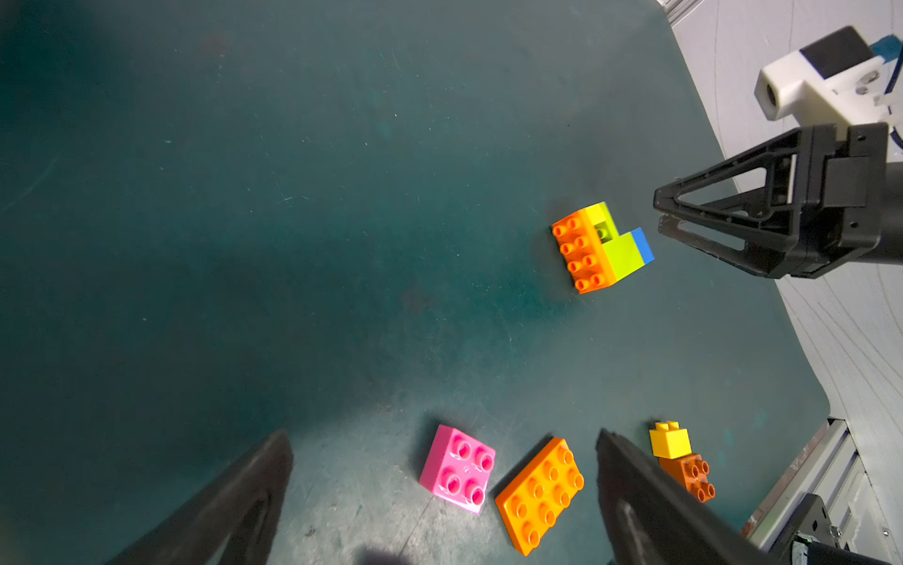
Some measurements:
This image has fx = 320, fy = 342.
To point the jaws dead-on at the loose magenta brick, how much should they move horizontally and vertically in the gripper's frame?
Approximately 0.7 cm to the right and 7.6 cm down.

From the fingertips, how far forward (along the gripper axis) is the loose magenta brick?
4.5 cm or so.

